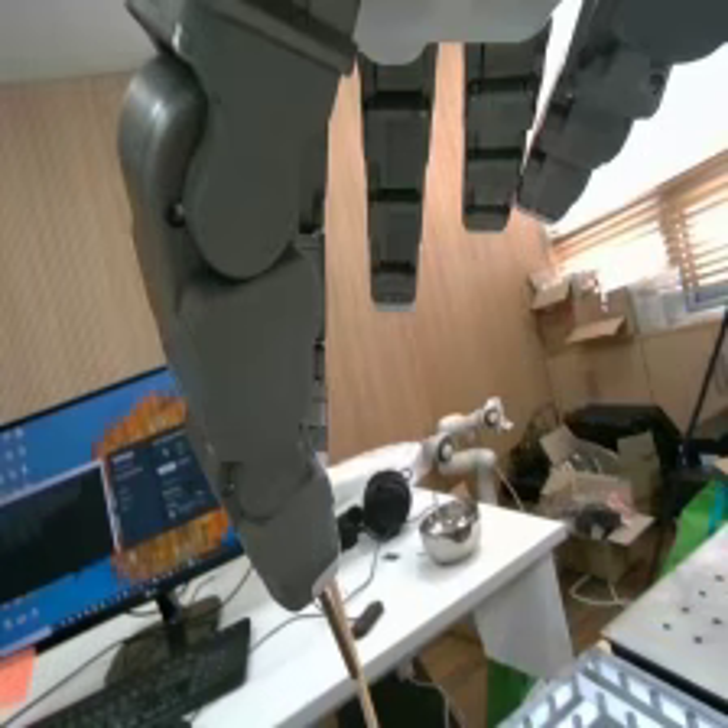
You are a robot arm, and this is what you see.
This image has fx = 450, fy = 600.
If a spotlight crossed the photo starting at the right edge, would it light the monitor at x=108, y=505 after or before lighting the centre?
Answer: After.
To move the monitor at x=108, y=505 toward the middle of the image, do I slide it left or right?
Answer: Right.
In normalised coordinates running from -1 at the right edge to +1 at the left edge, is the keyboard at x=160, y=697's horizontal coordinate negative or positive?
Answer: Positive.
